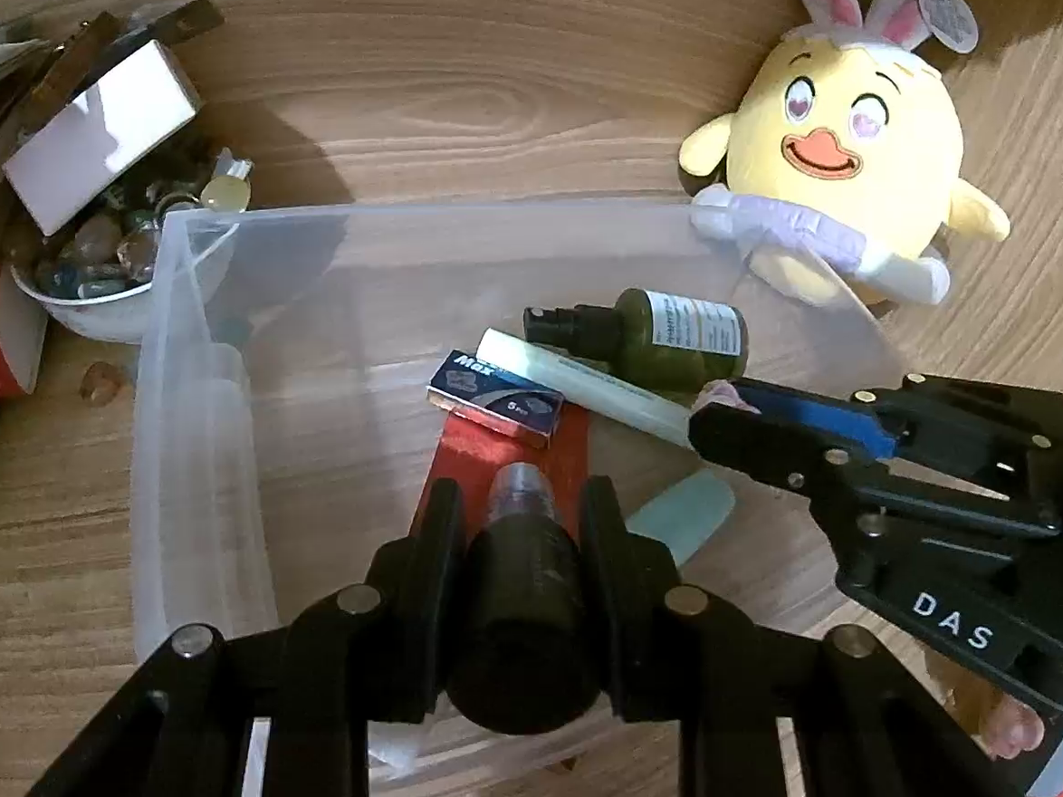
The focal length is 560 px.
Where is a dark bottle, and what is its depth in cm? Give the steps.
Location: (657, 339)
Edges: (627, 380), (644, 290)
Span in pixels = √((644 - 627)² + (380 - 290)²) = 92 px
Actual span ≈ 3.8 cm
Distance = focal length × actual span / span in pixels = 560 × 3.8 / 92 = 23.1 cm
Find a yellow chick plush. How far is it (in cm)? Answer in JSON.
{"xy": [848, 126], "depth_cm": 24.8}
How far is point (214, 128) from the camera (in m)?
0.220
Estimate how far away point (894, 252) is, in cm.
24.6
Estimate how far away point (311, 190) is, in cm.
26.9
